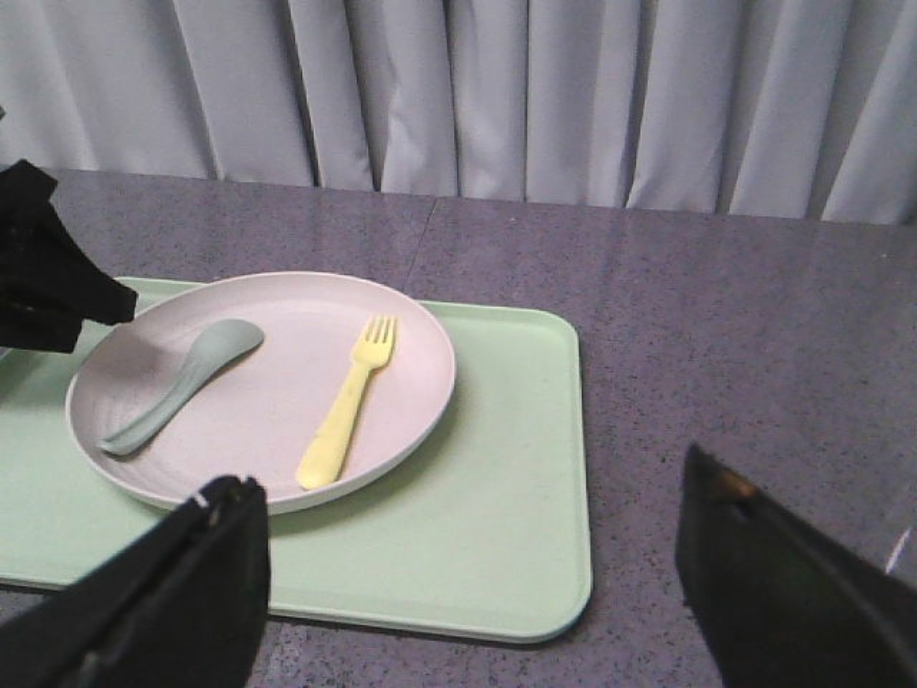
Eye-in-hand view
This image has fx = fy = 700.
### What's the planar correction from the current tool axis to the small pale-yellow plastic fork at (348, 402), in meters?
left 0.070, then down 0.125

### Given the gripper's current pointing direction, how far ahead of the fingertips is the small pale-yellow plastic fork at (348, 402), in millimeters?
293

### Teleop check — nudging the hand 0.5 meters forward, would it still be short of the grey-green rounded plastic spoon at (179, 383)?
No.

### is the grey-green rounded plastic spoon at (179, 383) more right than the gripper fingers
No.

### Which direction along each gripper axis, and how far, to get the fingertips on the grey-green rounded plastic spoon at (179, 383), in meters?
left 0.178, then down 0.119, then forward 0.307

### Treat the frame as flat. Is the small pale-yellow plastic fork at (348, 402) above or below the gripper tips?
Above.

